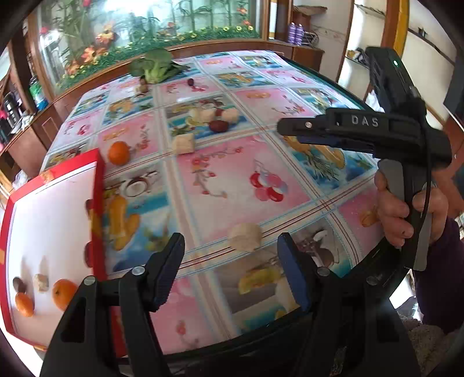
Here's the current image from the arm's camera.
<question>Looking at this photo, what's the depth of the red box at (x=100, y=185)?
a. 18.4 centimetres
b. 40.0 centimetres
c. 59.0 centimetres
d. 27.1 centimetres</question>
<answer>a</answer>
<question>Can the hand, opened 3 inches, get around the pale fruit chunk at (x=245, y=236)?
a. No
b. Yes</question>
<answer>b</answer>
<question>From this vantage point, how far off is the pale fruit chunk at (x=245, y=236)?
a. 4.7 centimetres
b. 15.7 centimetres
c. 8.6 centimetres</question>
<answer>b</answer>
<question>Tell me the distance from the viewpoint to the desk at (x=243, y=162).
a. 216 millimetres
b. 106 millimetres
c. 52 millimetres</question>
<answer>a</answer>
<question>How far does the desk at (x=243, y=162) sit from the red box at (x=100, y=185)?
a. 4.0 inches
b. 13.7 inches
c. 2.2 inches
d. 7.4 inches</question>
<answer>d</answer>
